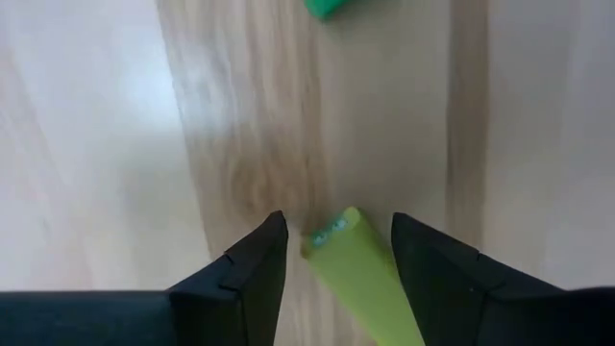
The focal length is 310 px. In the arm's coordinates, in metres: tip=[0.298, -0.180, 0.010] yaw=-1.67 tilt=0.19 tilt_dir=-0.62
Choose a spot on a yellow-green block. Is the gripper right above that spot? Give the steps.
Yellow-green block: pixel (356, 269)
Spot straight below the gripper: (339, 230)
Offset right in the picture: about 0.006 m
Offset up in the picture: about -0.014 m
Picture right, in the arm's axes = (cos(yaw), sin(yaw)) = (cos(-1.67), sin(-1.67)) = (-0.099, -0.995)
Picture up, in the arm's axes = (-sin(yaw), cos(yaw)) = (0.995, -0.099)
Move = offset right * picture right + offset up * picture up = 0.006 * (-0.099, -0.995) + (-0.014) * (0.995, -0.099) = (-0.015, -0.005) m
Target = tip + move = (0.298, -0.180) + (-0.015, -0.005) = (0.283, -0.185) m
Length of the move = sqrt((-0.015)^2 + (-0.005)^2) = 0.016 m
Lined up (within 0.02 m)? 0.016 < 0.02, so yes
